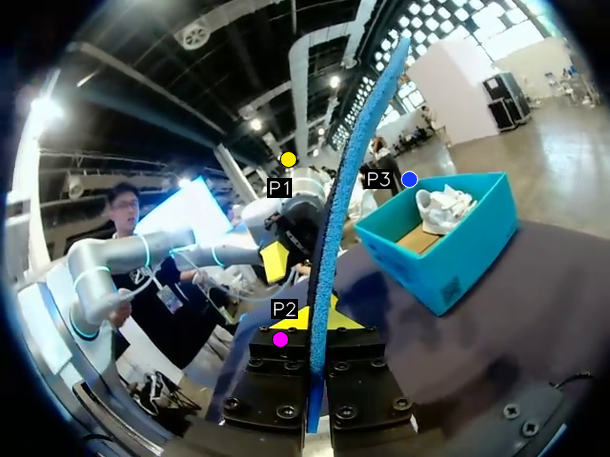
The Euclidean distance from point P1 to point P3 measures 4.74 m.
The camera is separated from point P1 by 7.16 m.
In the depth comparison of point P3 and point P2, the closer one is point P2.
